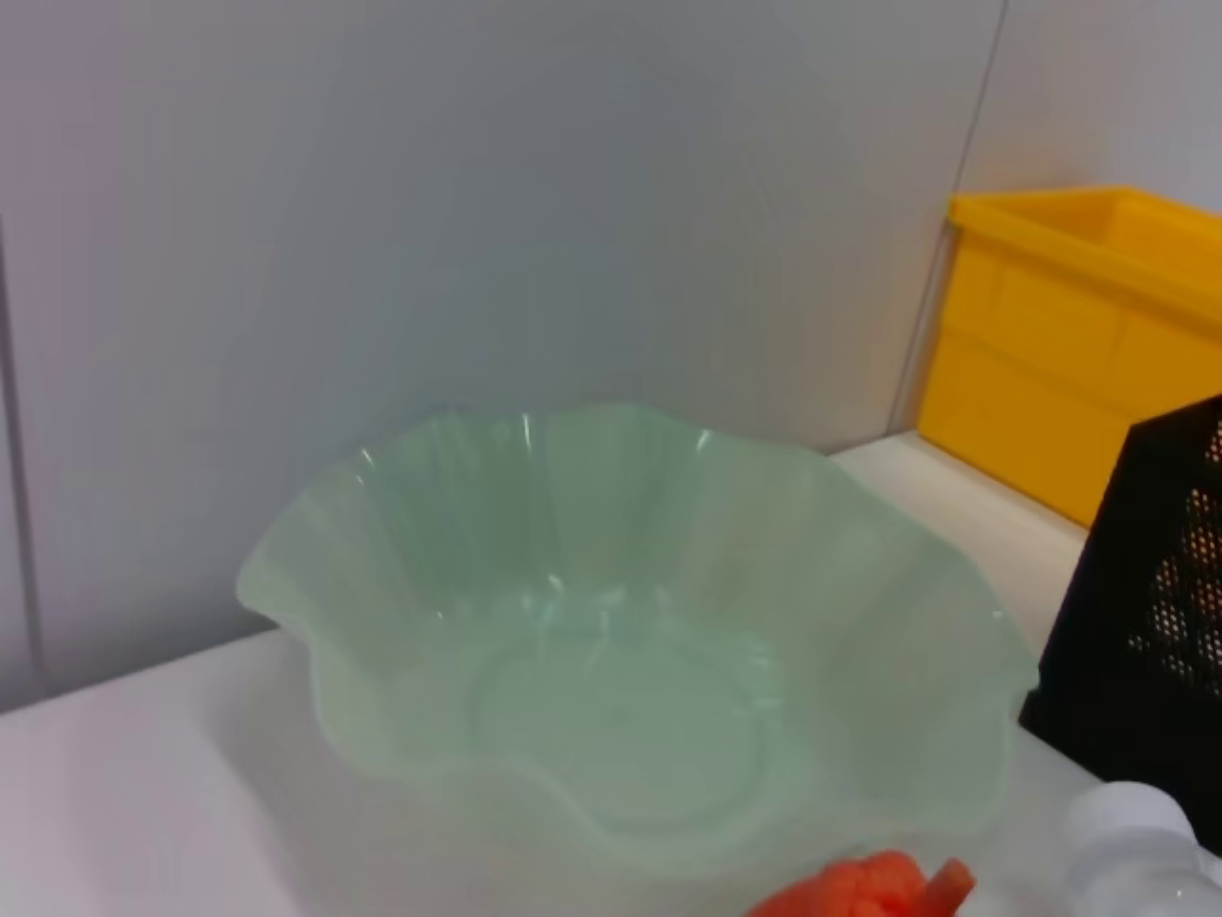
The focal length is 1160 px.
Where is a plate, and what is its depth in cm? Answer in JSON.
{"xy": [382, 572], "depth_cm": 36.8}
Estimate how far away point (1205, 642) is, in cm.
33.1
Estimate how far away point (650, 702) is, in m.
0.367
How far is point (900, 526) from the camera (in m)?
0.384
